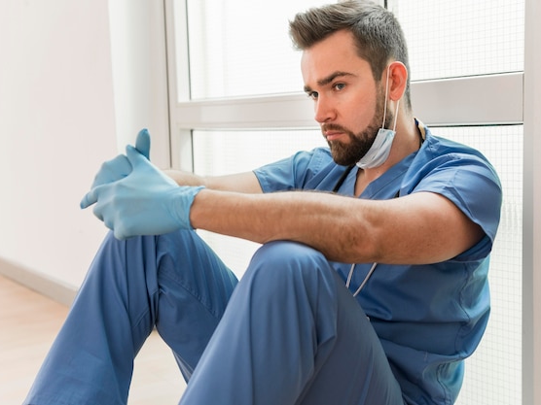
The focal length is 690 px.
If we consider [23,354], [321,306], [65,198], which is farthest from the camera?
[65,198]

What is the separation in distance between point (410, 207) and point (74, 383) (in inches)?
26.4

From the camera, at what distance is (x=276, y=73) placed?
2.15 meters

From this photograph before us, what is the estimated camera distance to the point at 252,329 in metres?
1.04

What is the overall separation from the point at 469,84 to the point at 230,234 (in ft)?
2.01

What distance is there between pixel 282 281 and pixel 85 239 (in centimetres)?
190

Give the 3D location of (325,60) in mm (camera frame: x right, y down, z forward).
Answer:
(111, -286, 1396)

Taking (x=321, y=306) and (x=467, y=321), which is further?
(x=467, y=321)

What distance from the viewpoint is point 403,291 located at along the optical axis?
1.26m

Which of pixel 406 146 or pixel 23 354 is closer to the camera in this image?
pixel 406 146

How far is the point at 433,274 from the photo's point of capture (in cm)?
124

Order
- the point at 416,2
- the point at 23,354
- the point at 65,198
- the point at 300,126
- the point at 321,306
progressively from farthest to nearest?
the point at 65,198, the point at 23,354, the point at 300,126, the point at 416,2, the point at 321,306

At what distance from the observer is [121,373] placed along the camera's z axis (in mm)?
1307

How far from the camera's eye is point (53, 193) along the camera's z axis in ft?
9.84

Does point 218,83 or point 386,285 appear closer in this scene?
point 386,285

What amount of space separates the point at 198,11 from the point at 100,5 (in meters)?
0.34

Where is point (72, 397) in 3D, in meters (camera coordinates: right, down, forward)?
(-0.35, 0.35, 1.23)

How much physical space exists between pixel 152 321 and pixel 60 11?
70.2 inches

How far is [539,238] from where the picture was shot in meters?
1.26

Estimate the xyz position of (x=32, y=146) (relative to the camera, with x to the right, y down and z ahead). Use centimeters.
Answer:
(-106, -25, 311)

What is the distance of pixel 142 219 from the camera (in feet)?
4.09

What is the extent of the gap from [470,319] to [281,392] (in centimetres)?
42

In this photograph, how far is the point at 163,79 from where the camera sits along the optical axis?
2.56 metres
